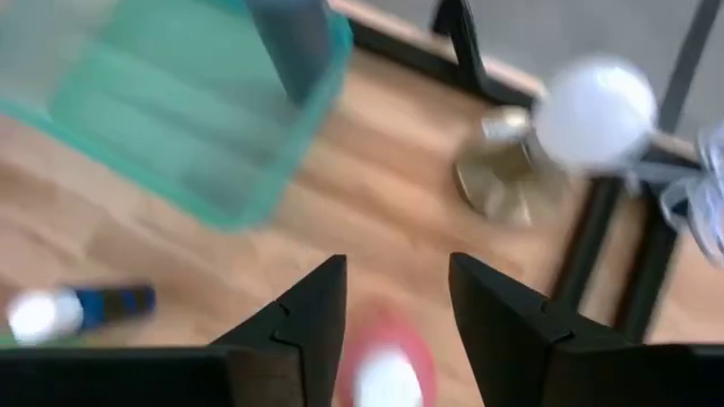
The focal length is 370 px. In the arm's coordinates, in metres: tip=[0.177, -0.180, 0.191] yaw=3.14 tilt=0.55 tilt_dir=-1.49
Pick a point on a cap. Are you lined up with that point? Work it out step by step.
Cap: at (43, 311)
Going straight down, the gripper lands at: (394, 271)
Gap right in the picture ~ -0.203 m
Gap up in the picture ~ -0.024 m
Picture right, in the arm's axes = (cos(yaw), sin(yaw)) = (cos(3.14), sin(3.14)) = (-1.000, 0.002)
Picture up, in the arm's axes = (-sin(yaw), cos(yaw)) = (-0.002, -1.000)
Move = gap right * picture right + gap up * picture up = -0.203 * (-1.000, 0.002) + (-0.024) * (-0.002, -1.000) = (0.203, 0.024) m
Goal = tip + move = (0.177, -0.180) + (0.203, 0.024) = (0.380, -0.156) m
Distance to move = sqrt(0.203**2 + 0.024**2) = 0.204 m
Lined up (within 0.02 m)? 0.204 >= 0.02, so no
